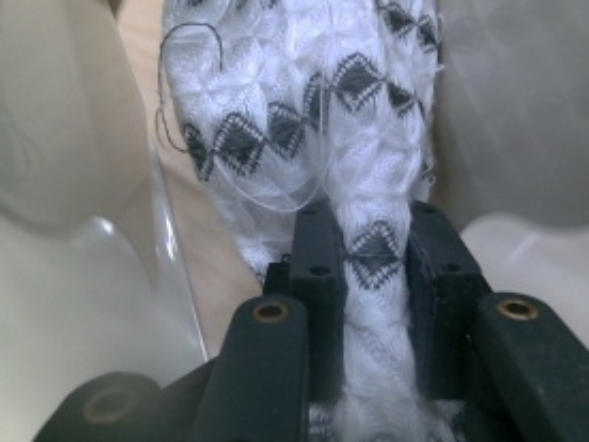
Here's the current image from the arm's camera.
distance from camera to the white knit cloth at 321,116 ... 10.4 centimetres.
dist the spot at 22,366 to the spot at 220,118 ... 10.2 centimetres.
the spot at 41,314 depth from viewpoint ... 15.5 centimetres.
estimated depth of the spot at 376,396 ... 8.5 centimetres.
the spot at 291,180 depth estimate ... 11.0 centimetres.
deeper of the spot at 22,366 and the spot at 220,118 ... The spot at 22,366.
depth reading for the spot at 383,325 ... 8.8 centimetres.
